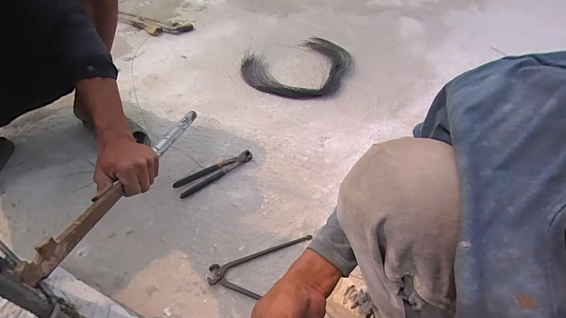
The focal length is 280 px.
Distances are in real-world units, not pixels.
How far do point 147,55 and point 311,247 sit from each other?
115.1cm

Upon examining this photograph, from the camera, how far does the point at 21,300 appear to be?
0.268 metres

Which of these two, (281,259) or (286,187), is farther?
(286,187)

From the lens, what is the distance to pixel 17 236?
2.001ft

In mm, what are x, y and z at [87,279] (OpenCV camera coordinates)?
(-396, 243, 570)

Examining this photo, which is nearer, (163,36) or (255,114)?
(255,114)

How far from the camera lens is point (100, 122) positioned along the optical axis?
20.40 inches

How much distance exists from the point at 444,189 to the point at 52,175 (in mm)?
892

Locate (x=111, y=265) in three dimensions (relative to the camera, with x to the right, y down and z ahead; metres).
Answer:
(-0.361, 0.224, 0.592)

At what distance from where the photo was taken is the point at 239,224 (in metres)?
0.680

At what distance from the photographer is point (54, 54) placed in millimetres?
508

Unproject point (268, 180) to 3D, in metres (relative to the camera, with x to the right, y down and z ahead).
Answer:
(-0.041, 0.059, 0.781)

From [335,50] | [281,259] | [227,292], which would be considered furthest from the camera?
[335,50]

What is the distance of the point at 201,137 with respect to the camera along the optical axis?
2.864ft

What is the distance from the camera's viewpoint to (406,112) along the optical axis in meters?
1.079

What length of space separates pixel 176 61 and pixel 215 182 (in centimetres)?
71.9

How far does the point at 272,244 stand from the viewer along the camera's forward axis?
0.643 m

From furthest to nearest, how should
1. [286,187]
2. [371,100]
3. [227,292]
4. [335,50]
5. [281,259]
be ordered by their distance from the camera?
1. [335,50]
2. [371,100]
3. [286,187]
4. [281,259]
5. [227,292]

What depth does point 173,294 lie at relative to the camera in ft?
1.845

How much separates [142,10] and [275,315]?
1.727 metres

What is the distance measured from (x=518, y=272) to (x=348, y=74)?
1.064m

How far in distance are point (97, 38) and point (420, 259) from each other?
67.8 centimetres

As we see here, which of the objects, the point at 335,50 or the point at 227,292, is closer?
the point at 227,292
